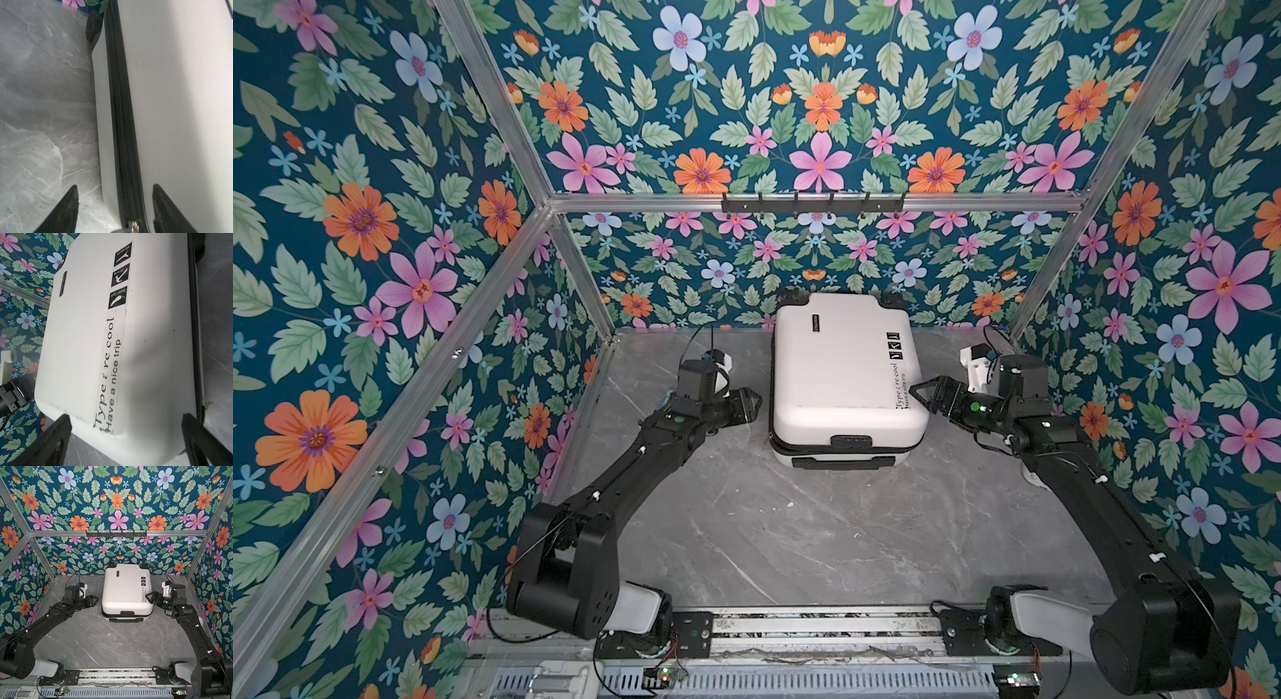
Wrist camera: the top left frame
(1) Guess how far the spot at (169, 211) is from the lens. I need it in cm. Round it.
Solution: 7
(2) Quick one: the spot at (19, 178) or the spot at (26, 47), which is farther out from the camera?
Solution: spot at (26, 47)
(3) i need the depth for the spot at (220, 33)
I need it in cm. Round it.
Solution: 11
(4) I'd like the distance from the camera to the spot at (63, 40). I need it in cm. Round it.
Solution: 29
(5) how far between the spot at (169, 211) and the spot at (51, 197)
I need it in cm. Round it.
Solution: 20
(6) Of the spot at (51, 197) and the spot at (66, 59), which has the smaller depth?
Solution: spot at (51, 197)
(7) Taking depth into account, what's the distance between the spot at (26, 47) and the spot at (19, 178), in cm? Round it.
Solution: 22
